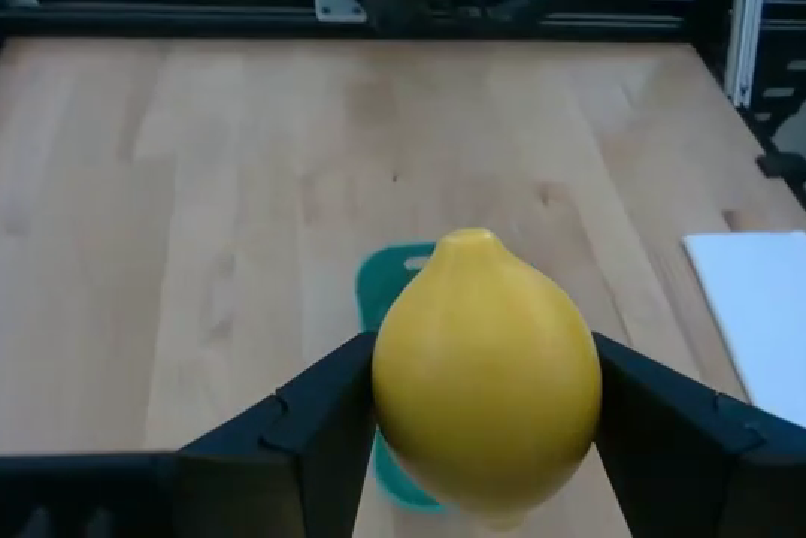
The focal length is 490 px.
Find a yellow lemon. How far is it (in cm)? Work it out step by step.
Position in the image: (487, 374)
Opposite edges: (391, 308), (581, 458)
Size in the image = √((581 − 391)² + (458 − 308)²) = 242 px
True size ≈ 4.4 cm
Depth = focal length × true size / size in the image = 490 × 4.4 / 242 = 8.9 cm
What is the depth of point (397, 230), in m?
0.386
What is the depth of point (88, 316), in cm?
31.9
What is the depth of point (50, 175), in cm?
37.0
